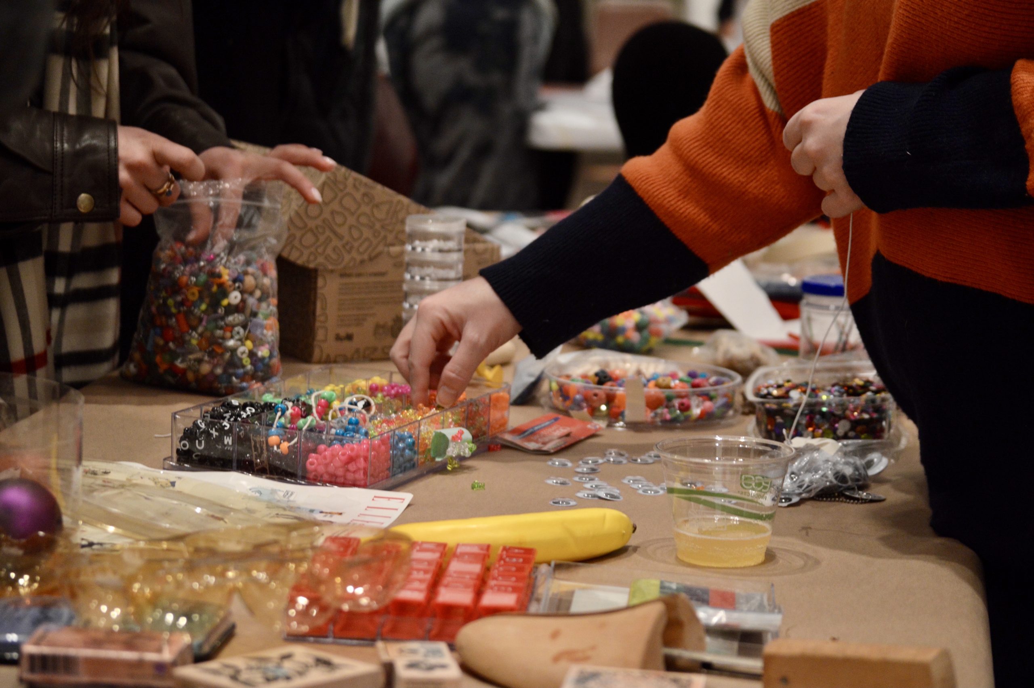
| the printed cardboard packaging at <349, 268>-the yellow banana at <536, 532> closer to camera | The yellow banana |
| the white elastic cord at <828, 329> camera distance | 1320mm |
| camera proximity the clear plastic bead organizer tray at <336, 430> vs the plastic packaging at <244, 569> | The plastic packaging |
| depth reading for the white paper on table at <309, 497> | 1201mm |
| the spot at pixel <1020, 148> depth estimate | 1059mm |
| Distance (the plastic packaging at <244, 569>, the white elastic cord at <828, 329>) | 543mm |
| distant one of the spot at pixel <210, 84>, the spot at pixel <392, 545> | The spot at pixel <210, 84> |
